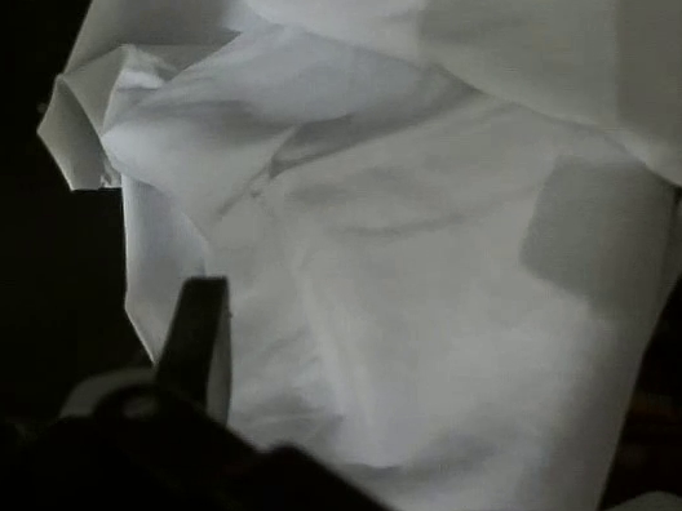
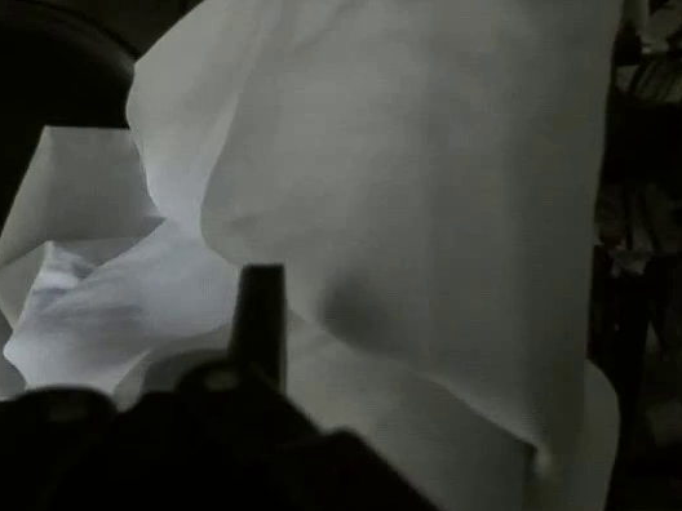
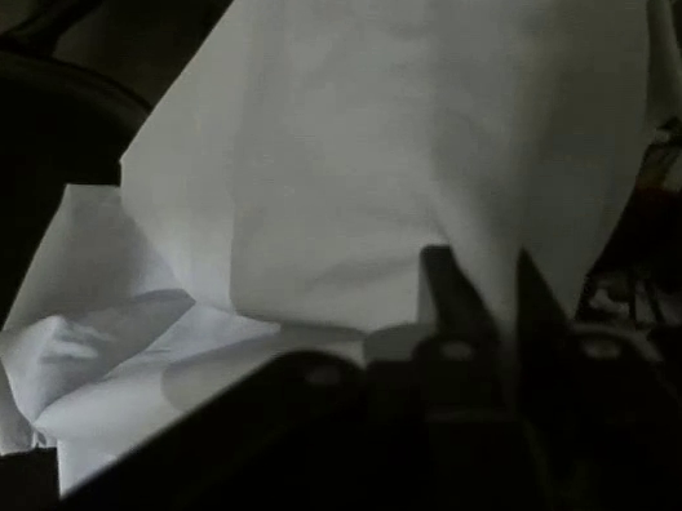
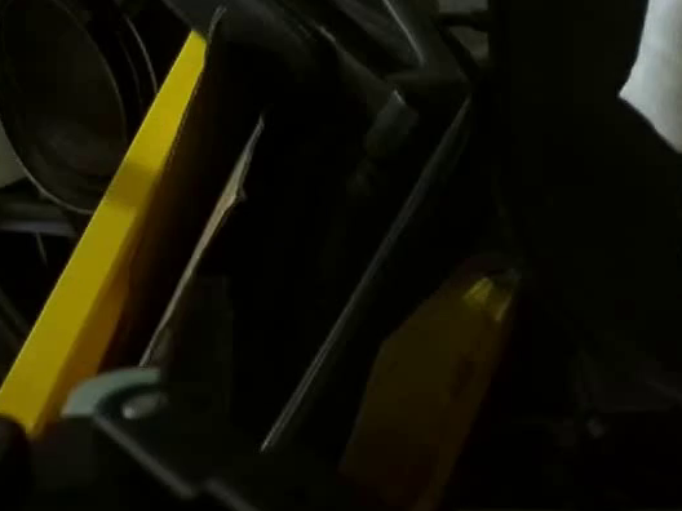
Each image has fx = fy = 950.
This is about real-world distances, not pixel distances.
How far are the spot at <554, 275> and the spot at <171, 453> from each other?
approximately 437 millimetres
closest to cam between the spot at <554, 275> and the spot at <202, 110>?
the spot at <554, 275>
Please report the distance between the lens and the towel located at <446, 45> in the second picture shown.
approximately 183 millimetres
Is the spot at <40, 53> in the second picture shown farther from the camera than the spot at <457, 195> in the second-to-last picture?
yes
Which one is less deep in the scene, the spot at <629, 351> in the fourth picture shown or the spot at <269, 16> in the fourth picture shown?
the spot at <629, 351> in the fourth picture shown
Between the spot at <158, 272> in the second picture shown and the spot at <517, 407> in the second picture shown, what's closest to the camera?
the spot at <517, 407> in the second picture shown
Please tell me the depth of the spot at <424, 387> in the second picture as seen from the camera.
approximately 169 millimetres
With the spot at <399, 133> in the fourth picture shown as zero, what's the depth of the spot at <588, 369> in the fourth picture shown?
approximately -200 millimetres
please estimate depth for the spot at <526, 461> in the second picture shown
approximately 169 millimetres
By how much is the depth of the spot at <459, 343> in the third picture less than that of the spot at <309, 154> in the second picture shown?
64 millimetres
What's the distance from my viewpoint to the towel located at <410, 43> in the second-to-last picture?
approximately 188 millimetres
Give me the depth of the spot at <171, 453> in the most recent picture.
approximately 107 millimetres
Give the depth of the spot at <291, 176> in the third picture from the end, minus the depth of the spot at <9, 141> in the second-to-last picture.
-376 millimetres
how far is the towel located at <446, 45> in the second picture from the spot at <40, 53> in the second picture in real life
approximately 426 millimetres
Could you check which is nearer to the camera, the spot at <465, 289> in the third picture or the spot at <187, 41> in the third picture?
the spot at <465, 289> in the third picture
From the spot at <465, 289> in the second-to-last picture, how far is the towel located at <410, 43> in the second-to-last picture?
approximately 62 millimetres
